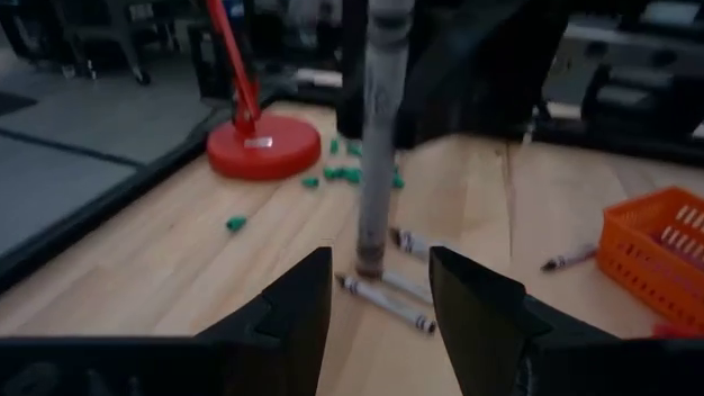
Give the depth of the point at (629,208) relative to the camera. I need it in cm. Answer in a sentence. From the viewpoint of this photo, the point at (629,208) is 32 cm away.
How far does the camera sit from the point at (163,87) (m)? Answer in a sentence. Along the camera's viewing axis, the point at (163,87) is 3.07 m out.
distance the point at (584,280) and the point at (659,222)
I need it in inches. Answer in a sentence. The distance separating the point at (584,280) and the point at (659,222) is roughly 4 in.
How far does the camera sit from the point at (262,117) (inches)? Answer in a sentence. The range from the camera to the point at (262,117) is 21 in.
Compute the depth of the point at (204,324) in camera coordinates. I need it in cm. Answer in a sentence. From where the picture was taken, the point at (204,324) is about 27 cm away.
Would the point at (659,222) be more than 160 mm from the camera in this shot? Yep.
